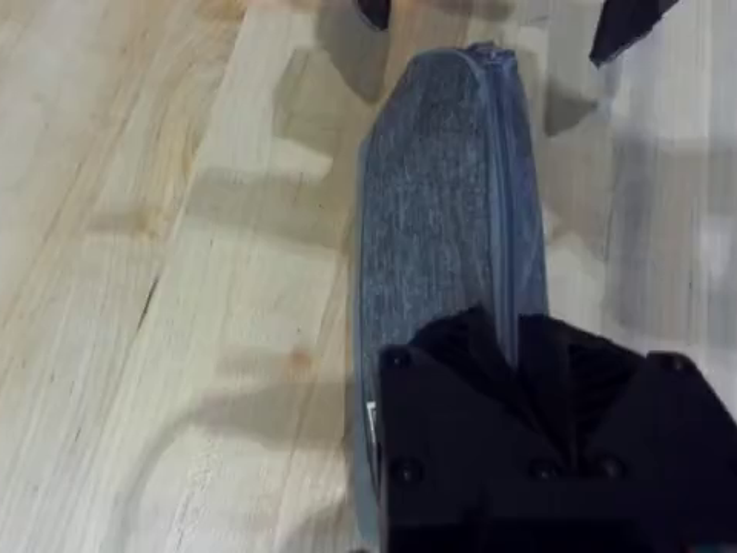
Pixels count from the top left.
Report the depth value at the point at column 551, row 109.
Somewhere near 12.8 inches.
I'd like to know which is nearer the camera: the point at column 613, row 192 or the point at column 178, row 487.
The point at column 178, row 487 is closest.
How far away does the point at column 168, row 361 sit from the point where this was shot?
Maybe 10.9 inches.
